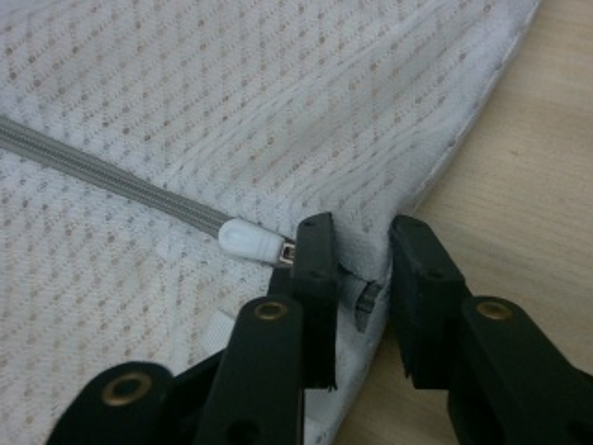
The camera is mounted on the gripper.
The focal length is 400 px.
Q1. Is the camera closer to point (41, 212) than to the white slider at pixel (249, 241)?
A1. No

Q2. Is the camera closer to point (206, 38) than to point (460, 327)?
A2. No

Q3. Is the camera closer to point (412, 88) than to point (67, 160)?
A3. Yes

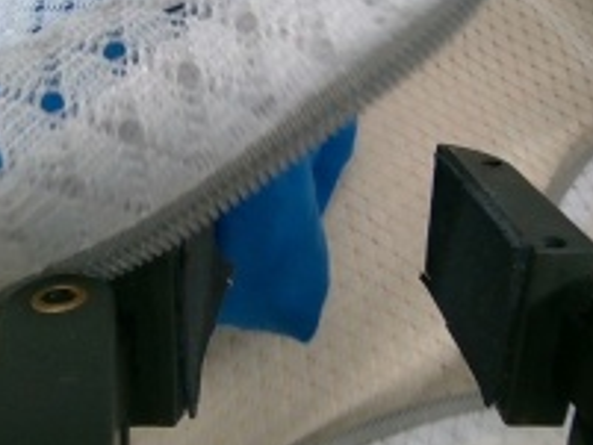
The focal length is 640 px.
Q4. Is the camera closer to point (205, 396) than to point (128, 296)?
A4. No

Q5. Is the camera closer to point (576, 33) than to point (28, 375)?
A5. No

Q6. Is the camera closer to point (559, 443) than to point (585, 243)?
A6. No

